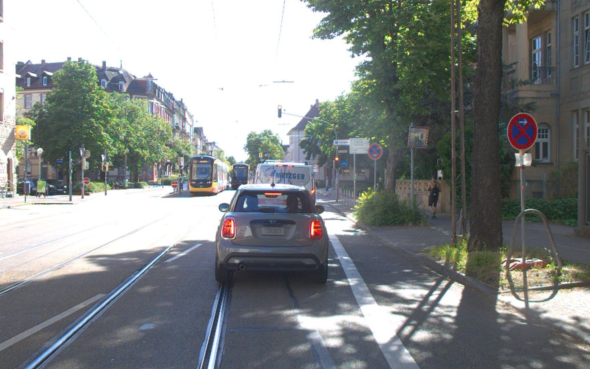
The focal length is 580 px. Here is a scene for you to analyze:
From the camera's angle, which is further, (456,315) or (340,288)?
(340,288)

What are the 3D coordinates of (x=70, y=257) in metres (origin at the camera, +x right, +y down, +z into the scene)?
(-4.45, 1.38, 11.41)

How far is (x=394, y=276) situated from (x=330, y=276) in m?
1.47

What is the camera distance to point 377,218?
2015 centimetres

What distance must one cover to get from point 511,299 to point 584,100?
2038 cm

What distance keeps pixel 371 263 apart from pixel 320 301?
393cm

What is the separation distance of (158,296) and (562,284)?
5.97 m

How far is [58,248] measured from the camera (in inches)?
503

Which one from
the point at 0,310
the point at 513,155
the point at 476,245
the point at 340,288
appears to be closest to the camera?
the point at 0,310

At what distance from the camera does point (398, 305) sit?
738cm

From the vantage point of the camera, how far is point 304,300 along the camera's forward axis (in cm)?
758

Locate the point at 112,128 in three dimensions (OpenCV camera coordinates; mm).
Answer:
(-20957, -6099, 65778)

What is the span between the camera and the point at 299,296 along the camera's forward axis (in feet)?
25.9

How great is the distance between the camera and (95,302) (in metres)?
7.20

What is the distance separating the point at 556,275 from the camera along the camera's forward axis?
9114mm

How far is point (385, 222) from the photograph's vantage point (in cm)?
1998

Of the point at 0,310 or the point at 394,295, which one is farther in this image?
the point at 394,295

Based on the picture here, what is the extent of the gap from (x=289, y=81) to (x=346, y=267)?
35.0 metres

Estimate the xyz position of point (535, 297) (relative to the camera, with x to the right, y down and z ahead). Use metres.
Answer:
(3.41, 1.52, 8.30)

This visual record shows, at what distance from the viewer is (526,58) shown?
90.1ft

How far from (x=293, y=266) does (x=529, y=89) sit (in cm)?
2282

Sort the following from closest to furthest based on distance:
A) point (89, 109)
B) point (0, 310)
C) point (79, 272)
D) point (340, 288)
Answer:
point (0, 310), point (340, 288), point (79, 272), point (89, 109)

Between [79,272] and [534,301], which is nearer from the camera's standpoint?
[534,301]
